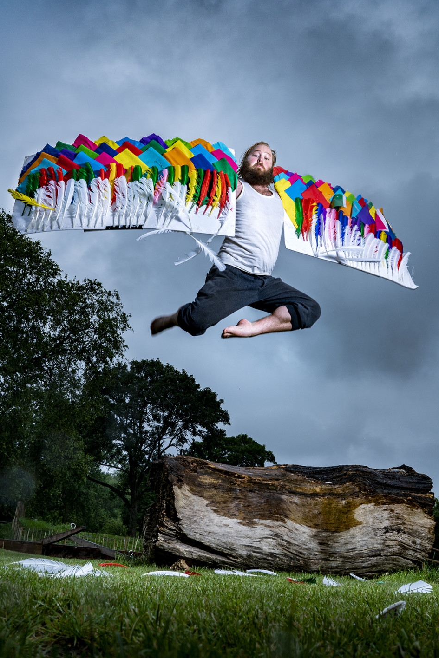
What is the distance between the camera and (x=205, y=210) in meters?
4.08

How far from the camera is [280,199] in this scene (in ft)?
15.1

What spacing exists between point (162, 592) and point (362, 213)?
4.36 metres

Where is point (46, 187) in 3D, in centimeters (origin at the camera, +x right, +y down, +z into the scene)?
(-153, -125, 387)

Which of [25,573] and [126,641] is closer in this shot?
[126,641]

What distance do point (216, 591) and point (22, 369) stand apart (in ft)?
36.5

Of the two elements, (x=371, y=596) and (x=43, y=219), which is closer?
(x=371, y=596)

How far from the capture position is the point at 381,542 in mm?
5100

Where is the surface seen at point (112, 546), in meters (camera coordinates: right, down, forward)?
(-2.63, 5.33, 10.67)

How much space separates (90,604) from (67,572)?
1523 mm

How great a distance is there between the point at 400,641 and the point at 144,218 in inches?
136

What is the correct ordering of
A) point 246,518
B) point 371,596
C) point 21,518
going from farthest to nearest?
point 21,518
point 246,518
point 371,596

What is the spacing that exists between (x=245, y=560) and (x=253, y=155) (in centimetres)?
442

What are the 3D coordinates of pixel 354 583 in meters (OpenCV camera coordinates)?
(1.24, 2.32, 3.96)

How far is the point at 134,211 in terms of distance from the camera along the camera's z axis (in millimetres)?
3886

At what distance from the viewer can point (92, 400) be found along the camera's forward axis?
13.3 m

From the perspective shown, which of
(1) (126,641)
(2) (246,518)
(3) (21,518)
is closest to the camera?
(1) (126,641)

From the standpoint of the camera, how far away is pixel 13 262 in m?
11.8

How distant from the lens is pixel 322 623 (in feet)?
4.56

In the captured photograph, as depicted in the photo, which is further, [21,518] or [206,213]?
[21,518]

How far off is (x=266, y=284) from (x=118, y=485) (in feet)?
62.6

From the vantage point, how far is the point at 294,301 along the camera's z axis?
4.06 metres

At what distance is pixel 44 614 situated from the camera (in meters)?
1.39
